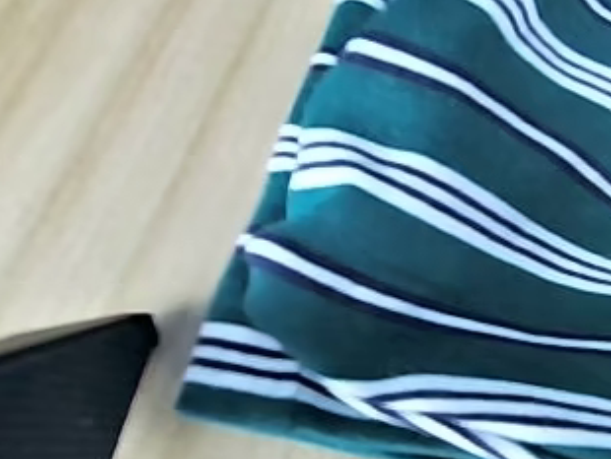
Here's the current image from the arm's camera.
**Question:** What's the depth to the surface at (452, 268)? Report lengths in centimetres. Format: JSON
**Answer:** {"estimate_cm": 9.9}

**Question:** the depth at the surface at (135, 253)? Report lengths in centimetres. Format: JSON
**Answer:** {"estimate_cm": 10.5}

**Question:** What distance is the surface at (148, 351) from the camera at? Report lengths in centimetres. Format: JSON
**Answer:** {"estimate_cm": 9.8}

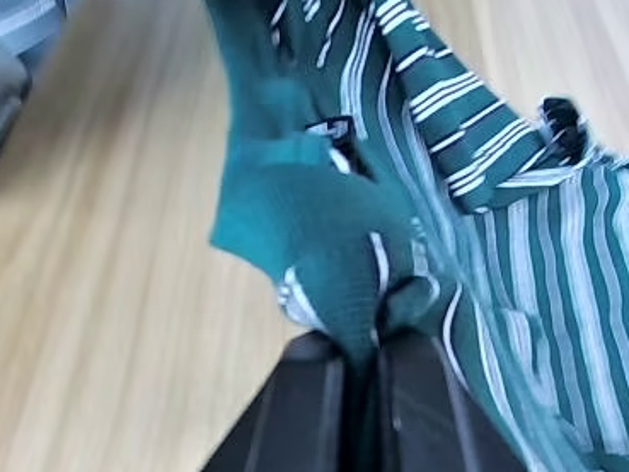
**Question:** What's the depth to the surface at (166, 420)? Report lengths in centimetres. Format: JSON
**Answer:** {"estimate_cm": 16.8}

**Question:** the depth at the surface at (355, 251)? Report lengths in centimetres. Format: JSON
**Answer:** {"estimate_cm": 8.5}

**Question:** What distance is the surface at (109, 341) from the camera at? Report lengths in centimetres. Format: JSON
**Answer:** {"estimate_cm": 18.0}

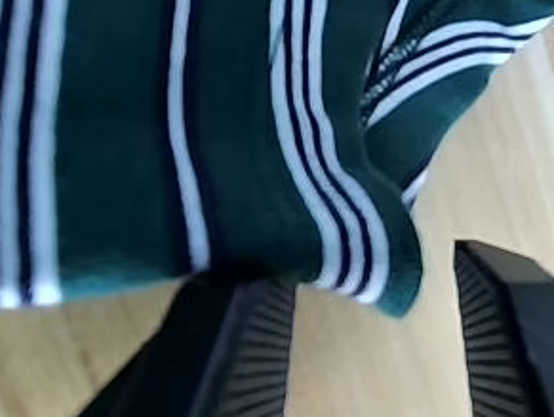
**Question:** What's the depth to the surface at (551, 322)? Report lengths in centimetres. Format: JSON
**Answer:** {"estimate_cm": 6.6}

**Question:** the depth at the surface at (400, 256)? Report lengths in centimetres. Format: JSON
**Answer:** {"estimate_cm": 9.6}

**Question:** What distance is the surface at (353, 18) from the camera at? Report lengths in centimetres. Format: JSON
**Answer:** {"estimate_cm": 10.6}

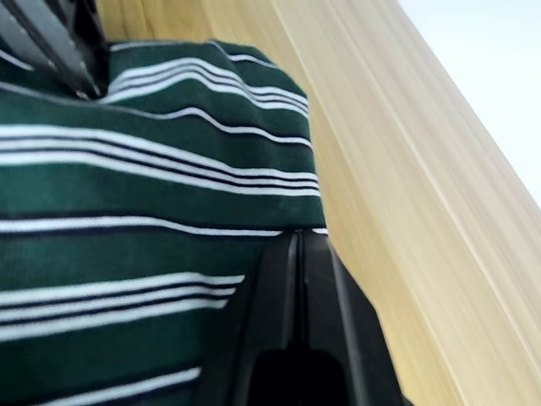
**Question:** What's the depth to the surface at (156, 193)? Report lengths in centimetres. Format: JSON
**Answer:** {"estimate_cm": 8.5}

**Question:** the depth at the surface at (21, 123)? Report lengths in centimetres. Format: JSON
**Answer:** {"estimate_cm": 7.7}

**Question:** What distance is the surface at (270, 197) from the camera at? Report lengths in centimetres. Format: JSON
**Answer:** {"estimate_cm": 10.7}

